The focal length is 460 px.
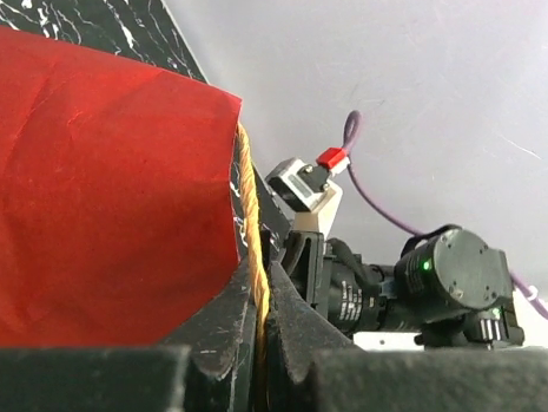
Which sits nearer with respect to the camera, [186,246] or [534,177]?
[186,246]

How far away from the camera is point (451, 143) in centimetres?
70.1

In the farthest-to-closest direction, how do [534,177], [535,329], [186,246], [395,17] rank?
1. [534,177]
2. [395,17]
3. [535,329]
4. [186,246]

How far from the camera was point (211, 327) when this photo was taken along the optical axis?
87 millimetres

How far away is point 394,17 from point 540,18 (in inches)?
6.96

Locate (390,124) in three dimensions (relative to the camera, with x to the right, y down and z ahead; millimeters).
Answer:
(179, -125, 713)

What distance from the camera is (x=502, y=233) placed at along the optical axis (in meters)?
0.766

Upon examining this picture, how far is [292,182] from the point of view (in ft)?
1.172

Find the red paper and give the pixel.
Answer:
[53,228]

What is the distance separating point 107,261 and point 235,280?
0.201 feet

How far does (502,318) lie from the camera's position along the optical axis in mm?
391

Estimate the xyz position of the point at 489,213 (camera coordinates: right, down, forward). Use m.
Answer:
(0.350, 0.011, 0.752)

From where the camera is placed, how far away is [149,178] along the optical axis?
15.5cm

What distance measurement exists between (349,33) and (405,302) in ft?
1.432

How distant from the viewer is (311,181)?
14.14 inches

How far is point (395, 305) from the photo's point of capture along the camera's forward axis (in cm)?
36.5

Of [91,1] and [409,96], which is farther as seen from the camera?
[409,96]

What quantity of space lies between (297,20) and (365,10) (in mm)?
99
